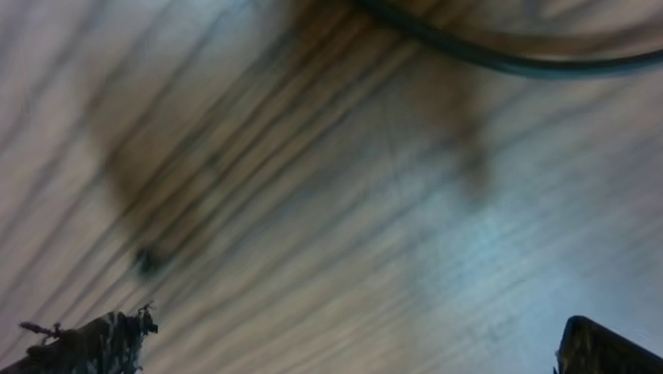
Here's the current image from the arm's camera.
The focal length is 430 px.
nearer item, the point at (x=357, y=21) vs the point at (x=304, y=244) = The point at (x=357, y=21).
farther target (the point at (x=458, y=83), the point at (x=3, y=252)) = The point at (x=3, y=252).
the point at (x=536, y=16) camera depth = 3.5 inches.
distance from camera to the point at (x=250, y=283) = 5.2 inches.
